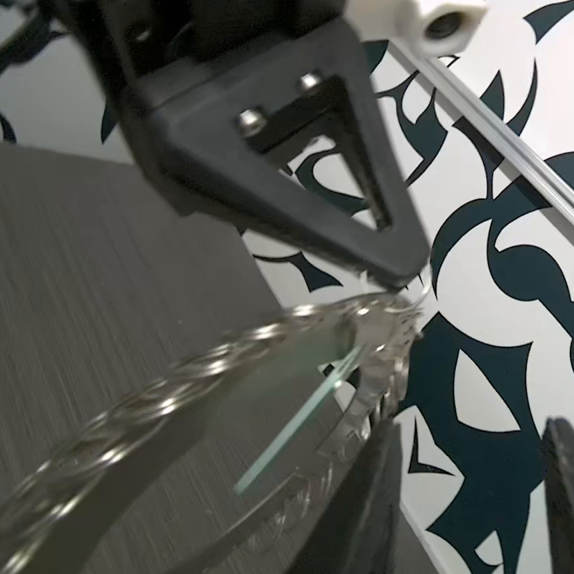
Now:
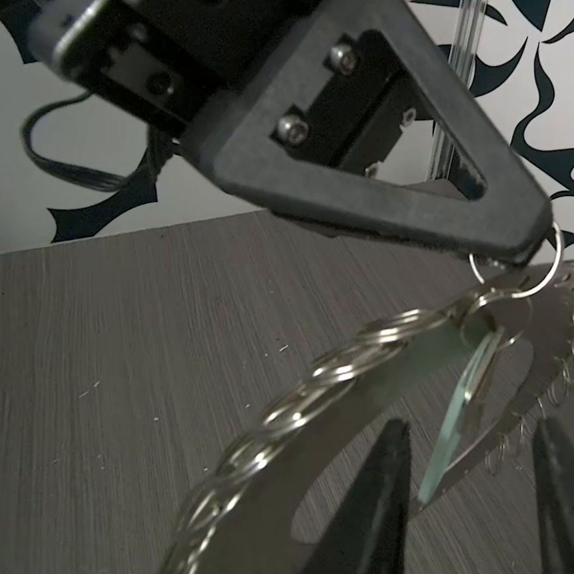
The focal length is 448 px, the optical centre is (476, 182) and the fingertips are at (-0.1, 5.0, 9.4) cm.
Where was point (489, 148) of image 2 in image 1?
[401, 195]
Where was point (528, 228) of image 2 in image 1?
[415, 264]
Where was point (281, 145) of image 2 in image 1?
[238, 132]
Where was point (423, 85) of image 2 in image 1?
[365, 132]
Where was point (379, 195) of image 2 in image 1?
[313, 205]
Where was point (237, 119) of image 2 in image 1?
[207, 94]
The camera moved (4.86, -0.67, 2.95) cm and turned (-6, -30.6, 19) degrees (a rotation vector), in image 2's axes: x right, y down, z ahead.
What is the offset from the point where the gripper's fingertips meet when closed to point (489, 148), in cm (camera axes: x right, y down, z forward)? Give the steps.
In image 1: (401, 195)
Lens distortion: small
Without the rotation = (401, 195) rotated by (6, 30.6, -19) degrees = (645, 130)
Shift in x = 645 − 489 = 156 px
Pixels from centre = 645 − 476 = 169 px
Depth = (focal length × move right − pixels from centre × move ahead) ÷ shift = (448 × 4.86 − 169 × 2.95) ÷ 156 = (2177.28 − 498.55) ÷ 156 = 1678.73 ÷ 156 = 10.8 cm
Right of the camera = (x − centre x) × depth ÷ focal length = (489 − 476) × 10.8 ÷ 448 = 0.3 cm
Down from the camera = (y − centre y) × depth ÷ focal length = (148 − 182) × 10.8 ÷ 448 = -0.8 cm
Offset = (right, down, depth) − fingertips = (0.3, -0.8, 10.8) − (-0.1, 5.0, 9.4) = (0.4, -5.8, 1.4) cm
Would the fingertips close on that exact spot? no
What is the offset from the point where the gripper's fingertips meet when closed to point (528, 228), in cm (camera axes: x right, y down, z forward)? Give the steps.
In image 1: (415, 264)
Lens distortion: small
Without the rotation = (415, 264) rotated by (6, 30.6, -19) degrees = (685, 195)
Shift in x = 685 − 528 = 157 px
Pixels from centre = 685 − 476 = 209 px
Depth = (focal length × move right − pixels from centre × move ahead) ÷ shift = (448 × 4.86 − 209 × 2.95) ÷ 157 = (2177.28 − 616.55) ÷ 157 = 1560.73 ÷ 157 = 9.9 cm
Right of the camera = (x − centre x) × depth ÷ focal length = (528 − 476) × 9.9 ÷ 448 = 1.1 cm
Down from the camera = (y − centre y) × depth ÷ focal length = (228 − 182) × 9.9 ÷ 448 = 1.0 cm
Offset = (right, down, depth) − fingertips = (1.1, 1.0, 9.9) − (-0.1, 5.0, 9.4) = (1.2, -4.0, 0.5) cm
Would the fingertips close on that exact spot? no
